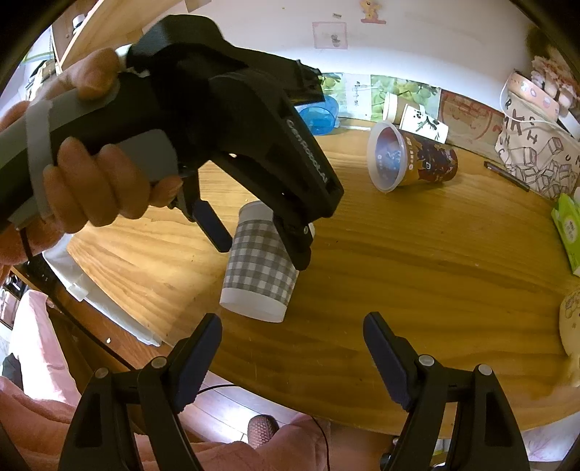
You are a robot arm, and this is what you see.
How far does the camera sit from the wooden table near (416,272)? 0.195 m
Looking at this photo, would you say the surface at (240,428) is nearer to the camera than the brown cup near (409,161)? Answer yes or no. no
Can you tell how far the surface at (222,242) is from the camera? 0.195 m
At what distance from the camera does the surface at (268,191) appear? 0.112 m
